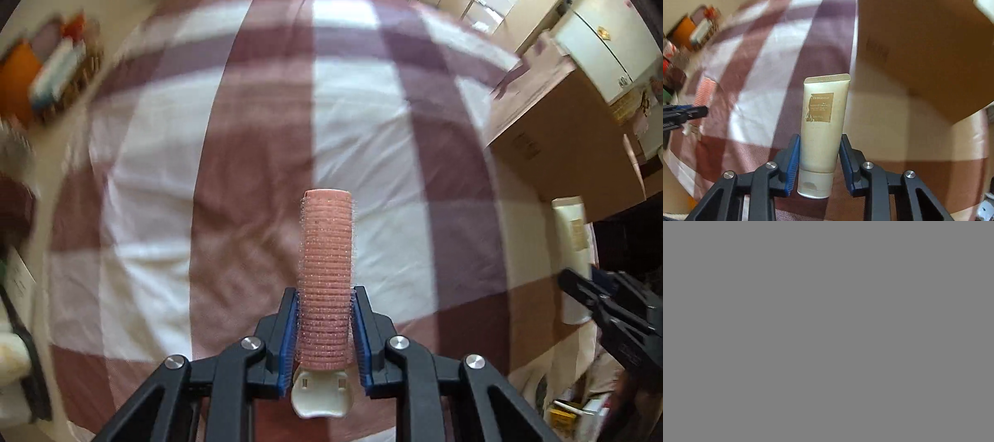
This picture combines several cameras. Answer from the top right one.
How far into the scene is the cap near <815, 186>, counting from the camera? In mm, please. It's roughly 95 mm from the lens.
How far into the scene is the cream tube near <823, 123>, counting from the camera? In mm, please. It's roughly 100 mm from the lens.
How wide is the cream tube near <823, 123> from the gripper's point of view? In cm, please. It measures about 3.1 cm.
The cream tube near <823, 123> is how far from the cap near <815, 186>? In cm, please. Best guess: 5.0 cm.
